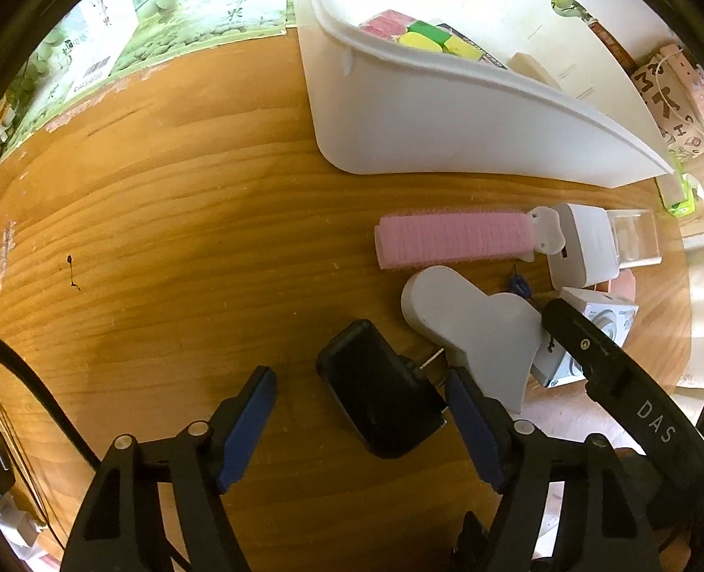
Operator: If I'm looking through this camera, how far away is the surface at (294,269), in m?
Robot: 0.126
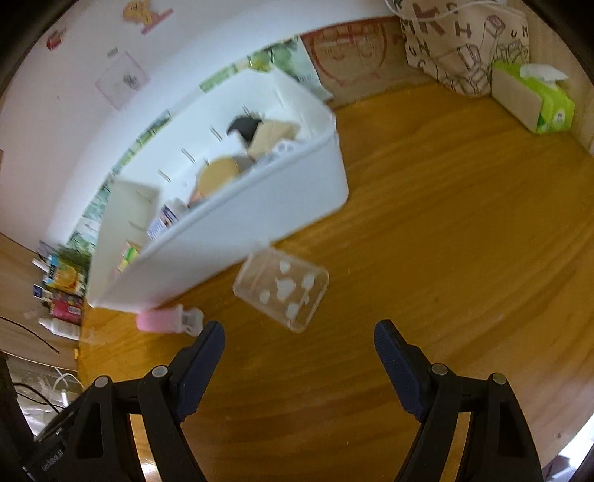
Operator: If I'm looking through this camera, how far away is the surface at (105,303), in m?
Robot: 0.180
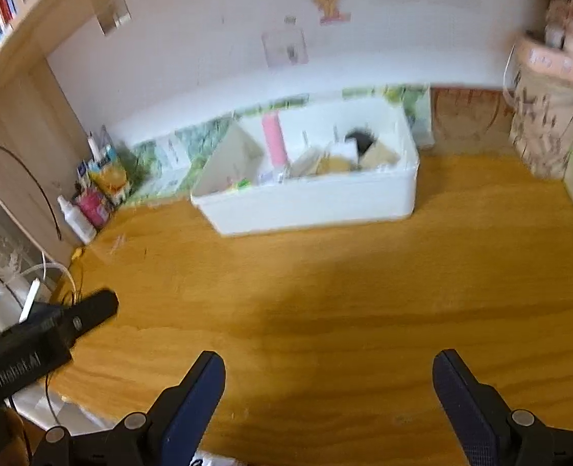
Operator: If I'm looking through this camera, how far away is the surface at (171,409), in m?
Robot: 0.077
